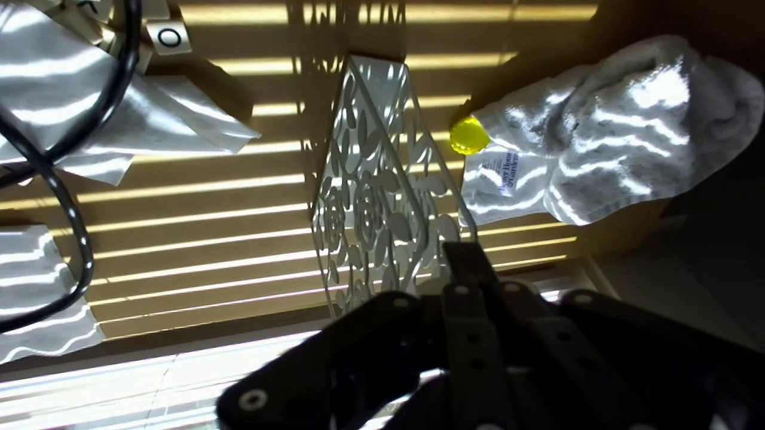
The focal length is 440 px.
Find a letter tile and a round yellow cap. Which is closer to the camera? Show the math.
Letter tile: at (170, 37), depth ≈ 24.4 cm
Round yellow cap: at (469, 136), depth ≈ 34.1 cm
Compare the depths: 24.4 < 34.1
Closer to the camera: letter tile
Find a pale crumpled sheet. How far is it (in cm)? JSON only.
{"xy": [179, 119], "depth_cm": 26.6}
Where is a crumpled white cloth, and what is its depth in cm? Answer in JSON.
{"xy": [621, 131], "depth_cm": 33.2}
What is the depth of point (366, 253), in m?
0.250
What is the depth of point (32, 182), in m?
0.288
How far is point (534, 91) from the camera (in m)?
0.320
